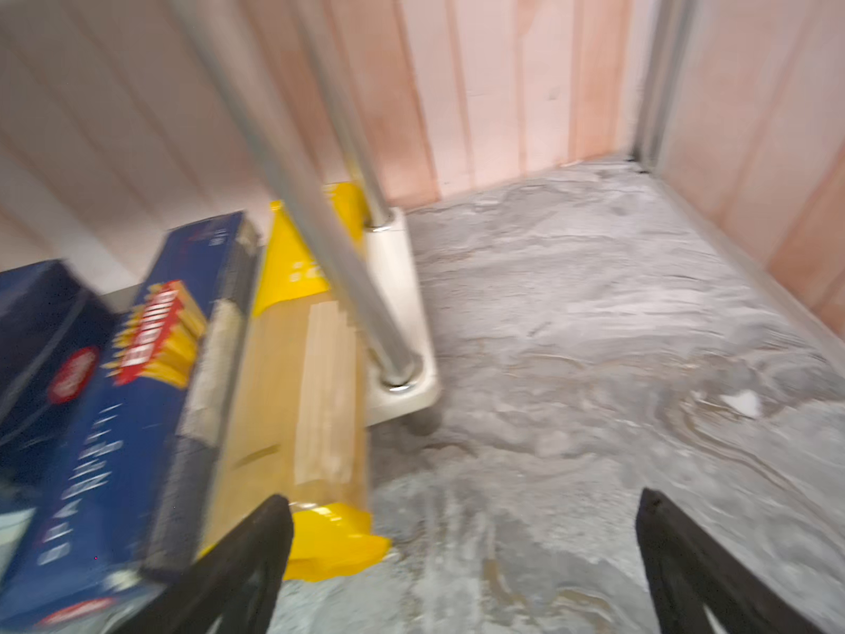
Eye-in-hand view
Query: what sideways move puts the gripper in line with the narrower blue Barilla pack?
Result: 0.161 metres to the left
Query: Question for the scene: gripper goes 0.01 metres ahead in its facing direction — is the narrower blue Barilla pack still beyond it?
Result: yes
